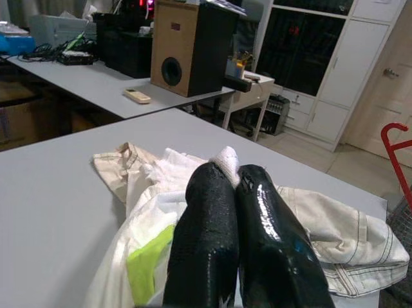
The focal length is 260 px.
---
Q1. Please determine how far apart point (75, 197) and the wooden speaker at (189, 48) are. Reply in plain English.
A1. Looks like 70.9 centimeters.

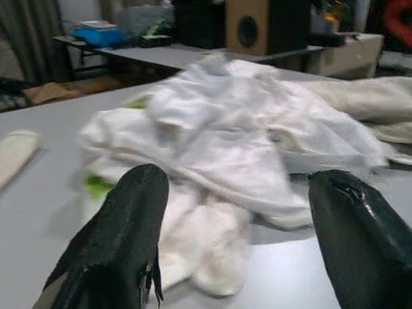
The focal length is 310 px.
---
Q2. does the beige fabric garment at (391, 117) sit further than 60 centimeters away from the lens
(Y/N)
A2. N.

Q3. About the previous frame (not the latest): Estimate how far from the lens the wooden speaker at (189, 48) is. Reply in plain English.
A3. It's roughly 96.9 centimeters from the lens.

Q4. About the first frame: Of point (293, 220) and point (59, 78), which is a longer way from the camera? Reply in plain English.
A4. Probably point (59, 78).

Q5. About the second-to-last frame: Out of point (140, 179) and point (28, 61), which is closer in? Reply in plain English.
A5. point (140, 179)

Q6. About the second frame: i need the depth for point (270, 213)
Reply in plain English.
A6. About 28.7 centimeters.

